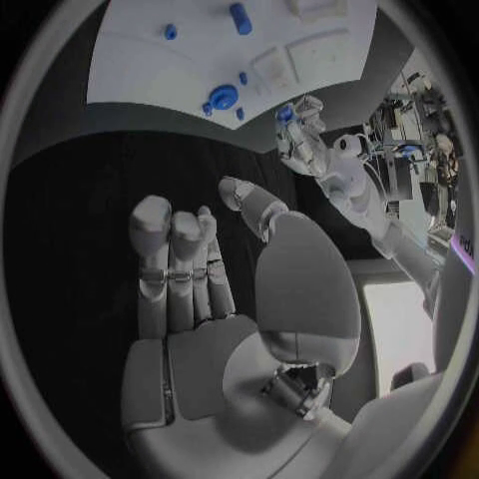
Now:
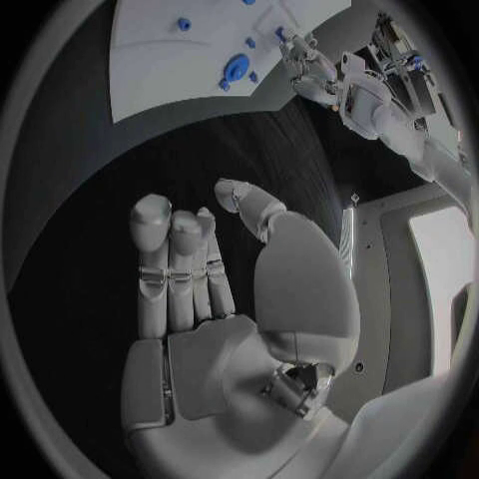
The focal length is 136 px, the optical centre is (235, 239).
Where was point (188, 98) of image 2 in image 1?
[167, 107]
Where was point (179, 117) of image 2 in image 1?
[155, 122]
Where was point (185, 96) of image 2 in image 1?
[164, 104]
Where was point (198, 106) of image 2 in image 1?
[177, 119]
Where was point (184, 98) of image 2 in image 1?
[163, 106]
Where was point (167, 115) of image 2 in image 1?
[143, 115]
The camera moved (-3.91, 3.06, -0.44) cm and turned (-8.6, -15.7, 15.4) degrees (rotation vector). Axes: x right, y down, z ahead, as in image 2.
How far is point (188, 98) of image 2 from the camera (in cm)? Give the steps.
Same point in image 1: (167, 107)
Lens distortion: too large to triangulate
Estimated depth ≈ 22.6 cm
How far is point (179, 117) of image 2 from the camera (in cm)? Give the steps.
Same point in image 1: (155, 122)
Lens distortion: too large to triangulate
Estimated depth ≈ 26.8 cm
